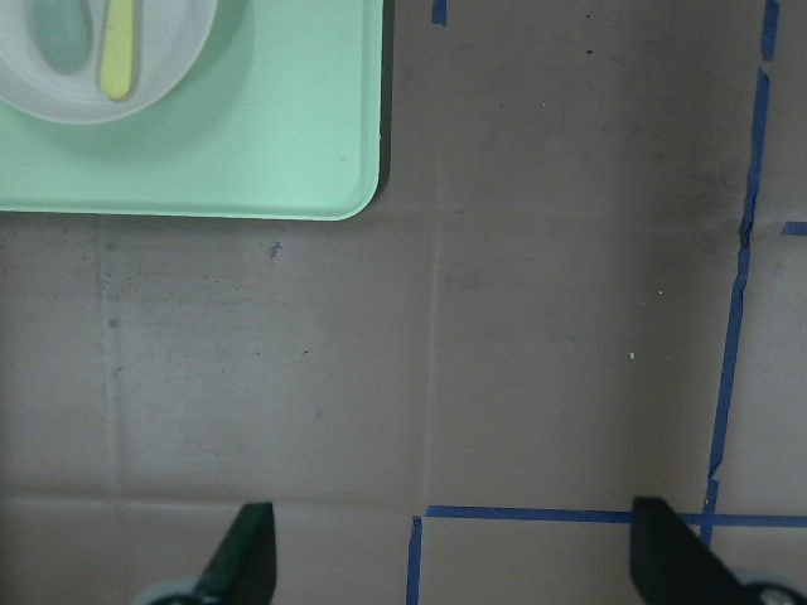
Prompt: What offset, measured in the gripper's frame, separates the fingertips from the plate @ (x=172, y=25) in inches? Round it.
Response: 7 left / 9 up / 11 forward

Prompt: How far is the spoon @ (x=59, y=19) in front of your fingers, counting only the gripper's forward direction in inches? Round it.
Response: 11

Prompt: The mint-green tray @ (x=267, y=132), relative to the gripper: left side or right side?
Response: left

Prompt: Where do I need to move, side to side and up and down, to be pointing at the spoon @ (x=59, y=19) in inches? Round it.
Response: 10 left / 9 up

Prompt: What's the remaining forward stroke to the mint-green tray @ (x=267, y=132) in inches? Round it.
Response: 11

Prompt: The mint-green tray @ (x=267, y=132) - up or down from the gripper's centerline in the wrist image?
Response: up

